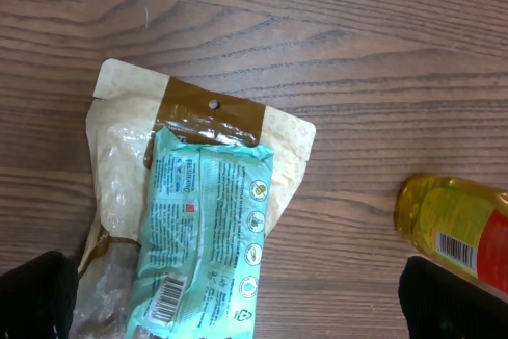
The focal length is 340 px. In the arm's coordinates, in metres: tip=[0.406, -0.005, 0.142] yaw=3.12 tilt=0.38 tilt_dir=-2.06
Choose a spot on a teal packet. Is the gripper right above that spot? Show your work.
Teal packet: pixel (194, 295)
Going straight down, the gripper lands at: (200, 187)
Offset right in the picture ≈ -0.004 m
Offset up in the picture ≈ -0.063 m
Picture right, in the arm's axes = (cos(yaw), sin(yaw)) = (cos(3.12), sin(3.12)) = (-1.000, 0.022)
Picture up, in the arm's axes = (-sin(yaw), cos(yaw)) = (-0.022, -1.000)
Move = offset right * picture right + offset up * picture up = -0.004 * (-1.000, 0.022) + (-0.063) * (-0.022, -1.000) = (0.005, 0.063) m
Goal = tip + move = (0.406, -0.005) + (0.005, 0.063) = (0.411, 0.058) m
Distance to move = sqrt(0.005^2 + 0.063^2) = 0.063 m
Lined up (within 0.02 m)? 0.063 >= 0.02, so no
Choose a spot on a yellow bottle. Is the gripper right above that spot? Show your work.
Yellow bottle: pixel (462, 219)
Going straight down, the gripper lands at: (200, 187)
Offset right in the picture ≈ 0.174 m
Offset up in the picture ≈ -0.024 m
Picture right, in the arm's axes = (cos(yaw), sin(yaw)) = (cos(3.12), sin(3.12)) = (-1.000, 0.022)
Picture up, in the arm's axes = (-sin(yaw), cos(yaw)) = (-0.022, -1.000)
Move = offset right * picture right + offset up * picture up = 0.174 * (-1.000, 0.022) + (-0.024) * (-0.022, -1.000) = (-0.173, 0.028) m
Goal = tip + move = (0.406, -0.005) + (-0.173, 0.028) = (0.233, 0.023) m
Distance to move = sqrt((-0.173)^2 + 0.028^2) = 0.175 m
Lined up (within 0.02 m)? 0.175 >= 0.02, so no
